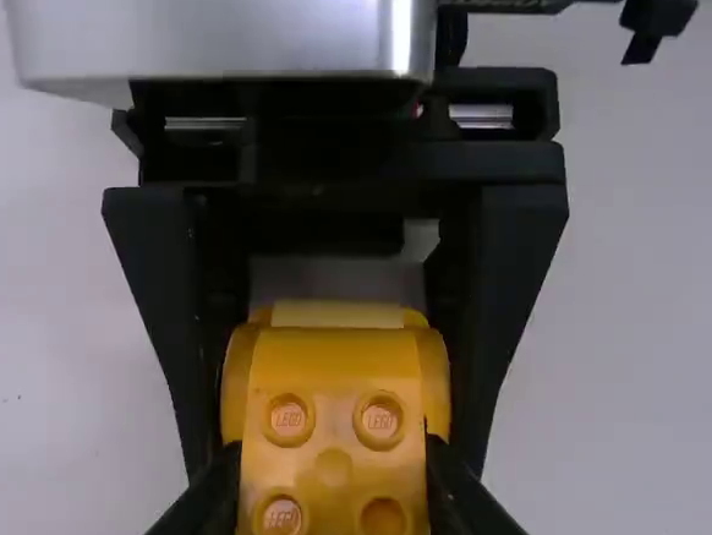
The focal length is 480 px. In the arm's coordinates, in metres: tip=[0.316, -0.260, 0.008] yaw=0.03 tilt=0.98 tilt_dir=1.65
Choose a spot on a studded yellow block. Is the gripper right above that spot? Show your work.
Studded yellow block: at (333, 469)
Going straight down, the gripper lands at: (333, 463)
Error right in the image ~ 0.001 m
Error up in the image ~ -0.004 m
Image right, in the arm's axes = (cos(yaw), sin(yaw)) = (cos(0.03), sin(0.03)) = (1.000, 0.030)
Image up, in the arm's axes = (-sin(yaw), cos(yaw)) = (-0.030, 1.000)
Move = error right * image right + error up * image up = 0.001 * (1.000, 0.030) + (-0.004) * (-0.030, 1.000) = (0.001, -0.004) m
Goal = tip + move = (0.316, -0.260) + (0.001, -0.004) = (0.317, -0.264) m
Distance to move = sqrt(0.001**2 + (-0.004)**2) = 0.004 m
Lined up (within 0.02 m)? 0.004 < 0.02, so yes
